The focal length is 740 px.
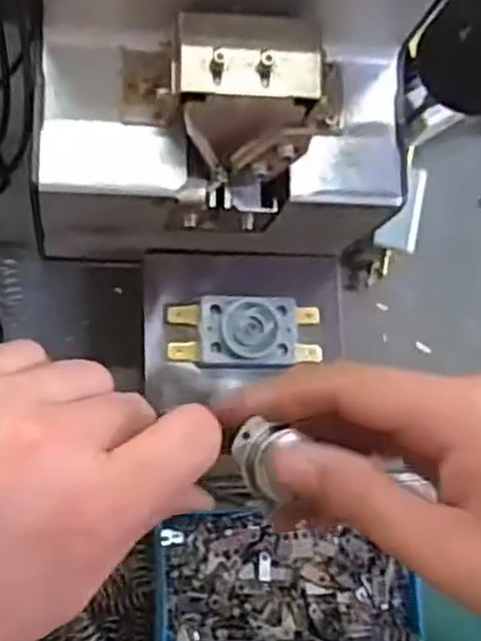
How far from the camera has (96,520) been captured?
0.631ft

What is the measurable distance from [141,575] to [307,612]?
0.253 feet

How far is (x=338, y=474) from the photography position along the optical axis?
0.229 metres

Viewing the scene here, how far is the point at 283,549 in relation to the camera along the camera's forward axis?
13.26 inches

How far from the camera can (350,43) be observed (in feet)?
0.883

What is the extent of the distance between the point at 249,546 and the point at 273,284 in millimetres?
119

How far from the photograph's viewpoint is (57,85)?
252 mm

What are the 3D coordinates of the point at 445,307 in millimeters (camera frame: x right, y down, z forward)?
(88, -5, 349)

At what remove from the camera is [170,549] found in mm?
317

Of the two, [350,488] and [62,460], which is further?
[350,488]

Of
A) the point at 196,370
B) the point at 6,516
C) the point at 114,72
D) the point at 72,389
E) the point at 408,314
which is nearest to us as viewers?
the point at 6,516

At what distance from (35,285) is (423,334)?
172 mm

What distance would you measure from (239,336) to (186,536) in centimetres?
9.8

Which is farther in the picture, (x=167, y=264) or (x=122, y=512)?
(x=167, y=264)

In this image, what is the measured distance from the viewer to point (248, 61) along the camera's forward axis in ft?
0.775

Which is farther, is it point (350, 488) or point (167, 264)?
point (167, 264)

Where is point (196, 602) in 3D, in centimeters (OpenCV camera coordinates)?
(-1.9, 12.4, 32.1)

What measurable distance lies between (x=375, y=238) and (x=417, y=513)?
0.445 feet

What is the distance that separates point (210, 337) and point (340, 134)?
0.284ft

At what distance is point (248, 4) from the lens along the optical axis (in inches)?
10.02

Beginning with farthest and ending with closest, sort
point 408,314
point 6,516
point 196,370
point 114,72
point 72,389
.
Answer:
point 408,314, point 196,370, point 114,72, point 72,389, point 6,516

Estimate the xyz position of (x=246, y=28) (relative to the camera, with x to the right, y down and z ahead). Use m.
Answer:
(0.001, -0.090, 0.240)

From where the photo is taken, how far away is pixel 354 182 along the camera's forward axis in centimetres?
26.4
